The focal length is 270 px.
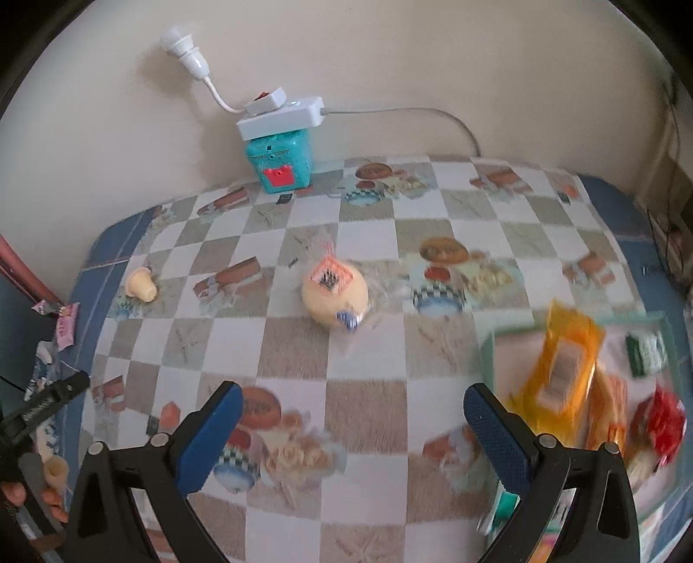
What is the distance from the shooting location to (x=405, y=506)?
15.8cm

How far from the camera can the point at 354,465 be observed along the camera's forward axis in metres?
0.180

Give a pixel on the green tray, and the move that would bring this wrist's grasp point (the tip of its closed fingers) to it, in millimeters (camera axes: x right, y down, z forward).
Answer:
(487, 351), offset (107, 0, 61)

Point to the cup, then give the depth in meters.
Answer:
(141, 284), 0.274 meters

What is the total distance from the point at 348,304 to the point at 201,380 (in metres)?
0.169

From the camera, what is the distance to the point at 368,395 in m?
0.207

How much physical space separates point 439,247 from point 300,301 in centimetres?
15.7

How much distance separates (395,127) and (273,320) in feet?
1.062

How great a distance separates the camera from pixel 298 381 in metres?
0.221

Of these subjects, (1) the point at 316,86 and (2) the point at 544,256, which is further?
(1) the point at 316,86

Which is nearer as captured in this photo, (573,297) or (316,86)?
(573,297)

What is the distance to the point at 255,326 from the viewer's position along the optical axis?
253 millimetres

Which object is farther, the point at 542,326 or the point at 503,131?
the point at 503,131

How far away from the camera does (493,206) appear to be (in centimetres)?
29.5

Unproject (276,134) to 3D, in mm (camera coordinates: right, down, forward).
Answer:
(-100, -227, 292)

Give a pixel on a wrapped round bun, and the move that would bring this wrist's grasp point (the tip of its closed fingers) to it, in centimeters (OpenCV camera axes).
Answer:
[336,295], offset (-1.3, -4.4, 7.9)

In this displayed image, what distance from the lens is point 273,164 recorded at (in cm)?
31.2

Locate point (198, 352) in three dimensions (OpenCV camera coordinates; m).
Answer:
(-0.162, 0.050, 0.246)

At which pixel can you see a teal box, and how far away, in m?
(282, 163), 0.310 m

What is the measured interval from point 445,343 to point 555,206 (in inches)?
11.37

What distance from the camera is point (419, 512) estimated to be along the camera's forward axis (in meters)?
0.153

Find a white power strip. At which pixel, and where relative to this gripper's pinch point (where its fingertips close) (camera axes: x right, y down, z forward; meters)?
(282, 117), offset (-0.087, -0.270, 0.134)

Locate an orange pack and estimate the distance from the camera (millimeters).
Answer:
(559,368), 133 millimeters
